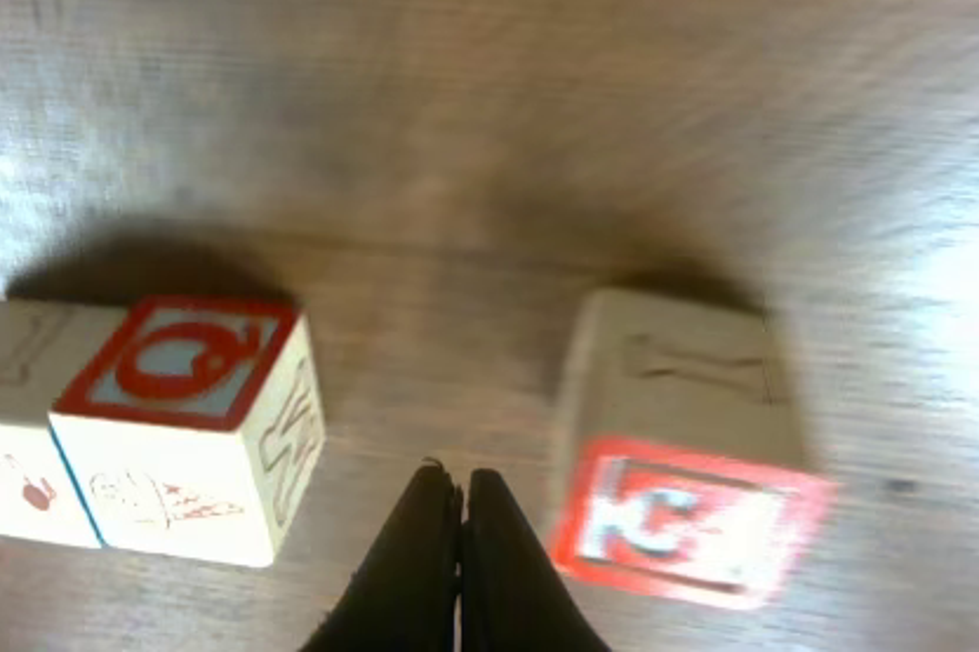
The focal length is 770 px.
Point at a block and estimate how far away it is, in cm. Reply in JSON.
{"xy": [187, 415], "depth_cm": 10.8}
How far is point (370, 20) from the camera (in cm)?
10.2
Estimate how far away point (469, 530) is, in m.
0.08
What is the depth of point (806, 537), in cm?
14.0
